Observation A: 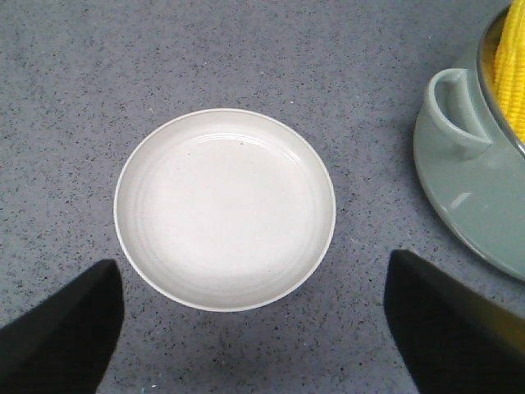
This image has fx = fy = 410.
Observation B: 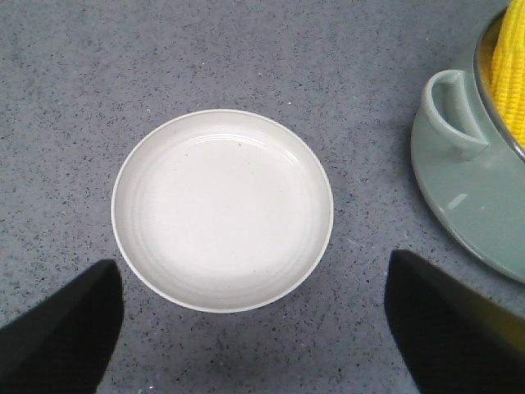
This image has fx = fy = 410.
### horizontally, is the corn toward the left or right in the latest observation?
right

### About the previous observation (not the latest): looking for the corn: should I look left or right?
right

